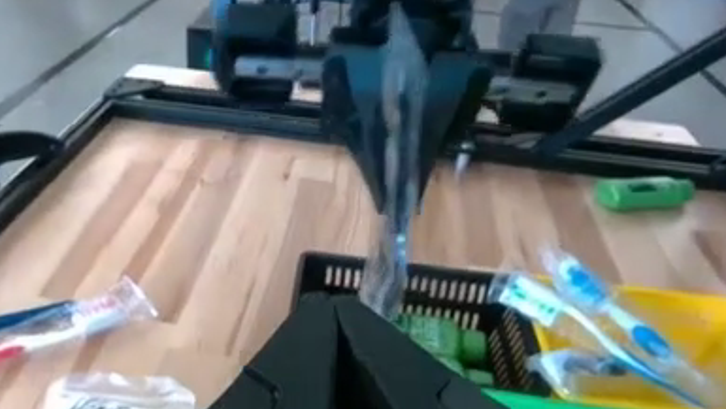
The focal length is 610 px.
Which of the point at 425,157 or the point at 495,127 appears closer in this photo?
the point at 425,157

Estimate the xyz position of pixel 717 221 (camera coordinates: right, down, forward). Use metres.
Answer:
(0.358, 0.019, 0.680)

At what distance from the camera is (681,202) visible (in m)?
0.691

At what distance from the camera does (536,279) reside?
40.8 centimetres

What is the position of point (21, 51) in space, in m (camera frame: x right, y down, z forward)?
(-1.930, -0.872, 3.245)

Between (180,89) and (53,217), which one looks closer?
(53,217)

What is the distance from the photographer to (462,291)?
456 mm

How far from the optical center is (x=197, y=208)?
0.574 meters

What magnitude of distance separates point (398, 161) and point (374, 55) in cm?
5.7

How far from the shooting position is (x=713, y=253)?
2.047 ft

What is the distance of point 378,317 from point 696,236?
640mm

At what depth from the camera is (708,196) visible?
72.4 cm

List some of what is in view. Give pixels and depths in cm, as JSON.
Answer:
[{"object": "wrapped toothbrush", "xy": [16, 330], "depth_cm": 39.8}, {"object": "small white packet", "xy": [110, 406], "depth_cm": 34.1}]

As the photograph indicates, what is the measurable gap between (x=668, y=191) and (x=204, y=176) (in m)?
0.481

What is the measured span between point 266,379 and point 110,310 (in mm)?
393

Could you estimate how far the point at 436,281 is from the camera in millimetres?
453

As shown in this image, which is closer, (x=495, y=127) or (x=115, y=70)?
(x=495, y=127)

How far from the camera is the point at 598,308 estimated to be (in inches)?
15.44
